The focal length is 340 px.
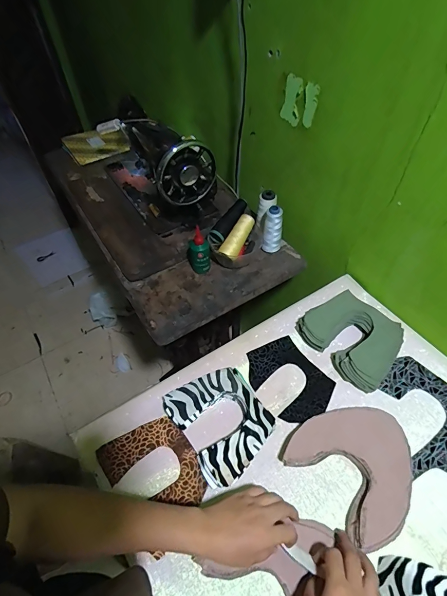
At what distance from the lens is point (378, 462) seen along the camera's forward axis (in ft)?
1.607

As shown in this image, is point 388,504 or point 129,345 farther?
point 129,345

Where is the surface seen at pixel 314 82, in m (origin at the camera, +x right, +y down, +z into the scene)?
(0.159, -0.378, 0.588)

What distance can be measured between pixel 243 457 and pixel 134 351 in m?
1.041

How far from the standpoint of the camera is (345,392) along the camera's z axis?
57.4cm

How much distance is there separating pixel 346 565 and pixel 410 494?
0.146 m

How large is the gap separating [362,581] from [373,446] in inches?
6.82

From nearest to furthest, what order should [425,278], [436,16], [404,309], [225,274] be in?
[436,16], [425,278], [404,309], [225,274]

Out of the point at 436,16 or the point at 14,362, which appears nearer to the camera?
the point at 436,16

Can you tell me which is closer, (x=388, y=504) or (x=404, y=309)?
(x=388, y=504)

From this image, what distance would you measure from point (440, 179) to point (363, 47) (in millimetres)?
226

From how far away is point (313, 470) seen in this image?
0.507 meters

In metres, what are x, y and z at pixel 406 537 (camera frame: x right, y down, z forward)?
(0.244, 0.319, 0.448)

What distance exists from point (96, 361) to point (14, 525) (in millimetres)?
1168

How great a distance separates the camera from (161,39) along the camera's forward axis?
0.977 m

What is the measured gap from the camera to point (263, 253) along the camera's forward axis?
78.1 cm

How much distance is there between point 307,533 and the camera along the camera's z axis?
45.2cm

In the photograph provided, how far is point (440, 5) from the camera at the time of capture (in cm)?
39.4

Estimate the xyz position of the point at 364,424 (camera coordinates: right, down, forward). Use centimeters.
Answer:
(21.8, 19.7, 52.1)

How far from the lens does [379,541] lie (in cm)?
43.4

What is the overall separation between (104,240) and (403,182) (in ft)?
2.053

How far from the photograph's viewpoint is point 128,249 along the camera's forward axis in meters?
0.777

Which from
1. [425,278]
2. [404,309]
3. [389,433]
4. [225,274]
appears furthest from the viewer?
[225,274]
